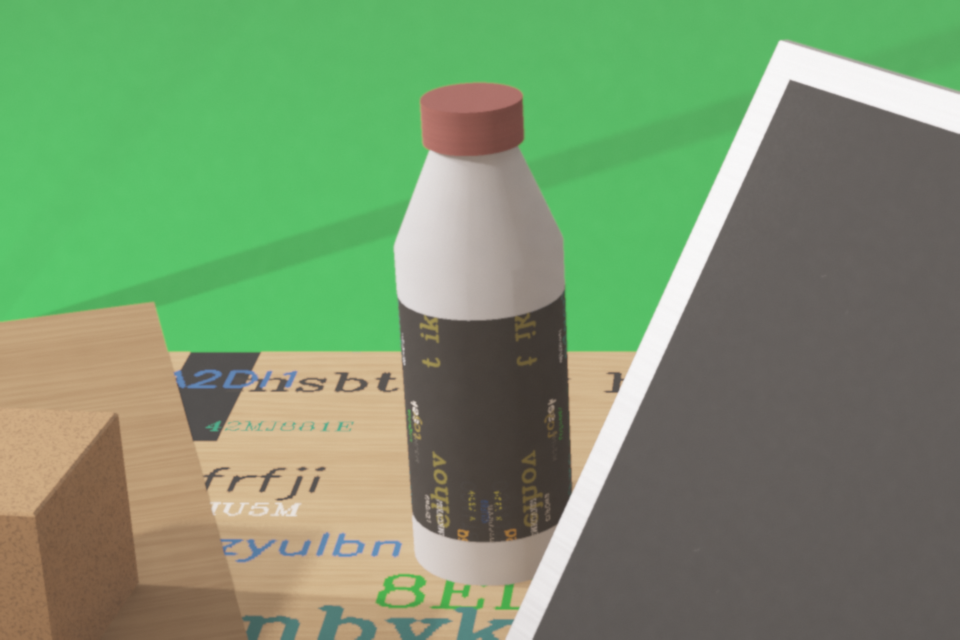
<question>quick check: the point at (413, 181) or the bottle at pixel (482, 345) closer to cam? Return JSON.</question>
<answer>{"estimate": "bottle at pixel (482, 345)"}</answer>
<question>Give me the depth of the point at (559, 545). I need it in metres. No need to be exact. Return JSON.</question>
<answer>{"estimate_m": 0.5}</answer>
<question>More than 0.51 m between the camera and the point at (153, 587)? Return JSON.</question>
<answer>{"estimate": true}</answer>
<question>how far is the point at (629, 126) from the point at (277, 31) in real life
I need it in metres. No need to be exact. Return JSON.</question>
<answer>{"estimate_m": 0.8}</answer>
